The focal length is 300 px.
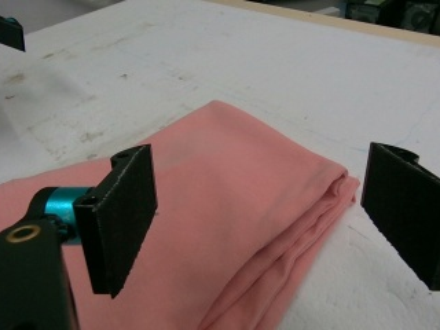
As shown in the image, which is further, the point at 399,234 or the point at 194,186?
the point at 194,186

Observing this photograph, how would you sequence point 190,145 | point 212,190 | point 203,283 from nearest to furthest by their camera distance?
1. point 203,283
2. point 212,190
3. point 190,145

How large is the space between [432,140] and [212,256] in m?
0.183

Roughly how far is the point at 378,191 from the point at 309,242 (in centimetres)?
8.2

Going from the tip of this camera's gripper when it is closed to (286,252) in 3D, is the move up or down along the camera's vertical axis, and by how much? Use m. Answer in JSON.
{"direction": "down", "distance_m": 0.043}

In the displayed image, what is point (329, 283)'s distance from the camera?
154mm

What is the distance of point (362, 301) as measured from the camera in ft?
0.474

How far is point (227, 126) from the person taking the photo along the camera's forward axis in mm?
234

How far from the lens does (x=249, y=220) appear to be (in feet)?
0.558

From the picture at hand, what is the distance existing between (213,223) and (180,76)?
0.219 metres

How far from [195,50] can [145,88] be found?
102 mm

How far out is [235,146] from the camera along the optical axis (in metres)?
0.216

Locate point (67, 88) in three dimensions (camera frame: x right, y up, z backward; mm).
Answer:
(-179, 90, -356)

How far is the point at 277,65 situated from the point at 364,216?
0.209 meters

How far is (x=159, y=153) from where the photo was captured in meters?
0.229

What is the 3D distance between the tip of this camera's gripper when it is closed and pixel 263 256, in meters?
0.066

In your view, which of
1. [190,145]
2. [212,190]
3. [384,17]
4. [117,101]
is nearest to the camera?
[212,190]

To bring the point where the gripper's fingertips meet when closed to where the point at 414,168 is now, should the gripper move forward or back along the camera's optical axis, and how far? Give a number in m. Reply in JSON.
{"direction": "back", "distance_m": 0.033}

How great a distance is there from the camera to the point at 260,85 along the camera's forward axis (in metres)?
0.304

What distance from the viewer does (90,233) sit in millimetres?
70

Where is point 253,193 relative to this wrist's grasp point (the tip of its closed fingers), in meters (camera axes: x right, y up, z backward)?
(0.008, -0.011, -0.071)

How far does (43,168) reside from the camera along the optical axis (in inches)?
9.96

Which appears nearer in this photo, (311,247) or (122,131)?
(311,247)

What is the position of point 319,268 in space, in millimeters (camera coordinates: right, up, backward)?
(54, -56, -160)

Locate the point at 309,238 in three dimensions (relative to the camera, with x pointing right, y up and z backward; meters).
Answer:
(0.052, -0.042, -0.169)

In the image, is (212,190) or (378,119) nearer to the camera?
(212,190)
